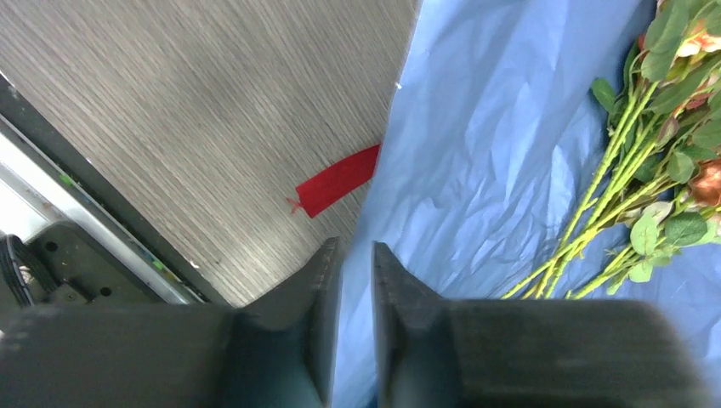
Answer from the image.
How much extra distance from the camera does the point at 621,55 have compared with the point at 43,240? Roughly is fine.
The point at 621,55 is 110 millimeters farther back.
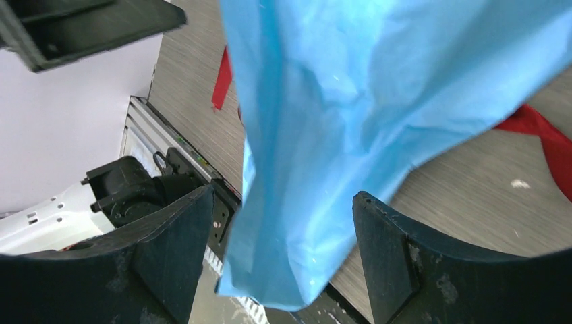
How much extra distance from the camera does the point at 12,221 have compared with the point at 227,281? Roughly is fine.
The point at 12,221 is 120 millimeters farther back.
